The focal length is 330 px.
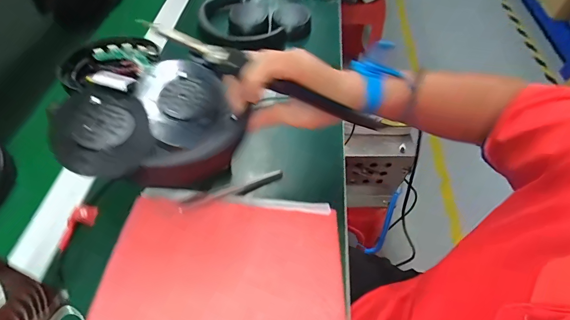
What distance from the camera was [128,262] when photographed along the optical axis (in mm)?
321

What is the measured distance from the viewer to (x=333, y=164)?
1.780ft

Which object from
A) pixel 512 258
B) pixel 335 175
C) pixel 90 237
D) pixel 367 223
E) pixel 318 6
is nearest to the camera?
pixel 512 258

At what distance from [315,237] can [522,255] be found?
182 mm

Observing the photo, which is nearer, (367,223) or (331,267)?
(331,267)

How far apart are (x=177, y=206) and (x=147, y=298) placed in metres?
0.093

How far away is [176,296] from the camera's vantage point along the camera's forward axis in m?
0.308

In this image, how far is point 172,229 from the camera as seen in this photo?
34.2 cm

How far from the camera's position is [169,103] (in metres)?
0.275

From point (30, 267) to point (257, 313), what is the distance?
241 mm

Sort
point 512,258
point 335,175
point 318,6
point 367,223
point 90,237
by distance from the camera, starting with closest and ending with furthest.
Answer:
point 512,258 < point 90,237 < point 335,175 < point 318,6 < point 367,223

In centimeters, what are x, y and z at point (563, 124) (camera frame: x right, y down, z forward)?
(22.2, -2.8, 26.4)

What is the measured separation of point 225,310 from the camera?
0.305 m

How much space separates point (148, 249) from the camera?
0.330 m

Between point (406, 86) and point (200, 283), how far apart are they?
0.934ft

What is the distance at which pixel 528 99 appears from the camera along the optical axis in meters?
0.311

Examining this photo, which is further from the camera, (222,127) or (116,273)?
(116,273)

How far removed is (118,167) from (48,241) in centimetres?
19.0

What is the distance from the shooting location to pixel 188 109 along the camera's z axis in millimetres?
275

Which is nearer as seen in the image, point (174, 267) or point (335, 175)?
point (174, 267)

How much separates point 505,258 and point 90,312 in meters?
0.347

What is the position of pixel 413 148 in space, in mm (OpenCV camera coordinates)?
(259, -24, 663)

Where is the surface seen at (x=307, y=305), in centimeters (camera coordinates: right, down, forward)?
(2.1, 14.0, 31.6)
